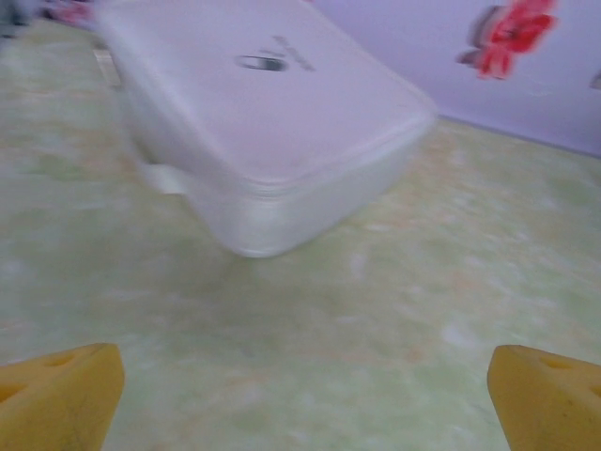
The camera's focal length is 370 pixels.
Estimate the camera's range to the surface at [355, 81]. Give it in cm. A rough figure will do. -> Its depth is about 33 centimeters.
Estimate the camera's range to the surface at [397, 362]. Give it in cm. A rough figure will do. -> Its depth is about 29 centimeters.
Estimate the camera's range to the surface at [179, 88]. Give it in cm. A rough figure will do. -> Its depth is about 27 centimeters.
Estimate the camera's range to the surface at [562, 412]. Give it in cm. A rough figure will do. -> Its depth is about 7 centimeters.
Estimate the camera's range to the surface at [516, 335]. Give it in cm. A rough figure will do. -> Its depth is about 32 centimeters.
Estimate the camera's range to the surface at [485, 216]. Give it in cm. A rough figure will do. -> Its depth is about 40 centimeters.
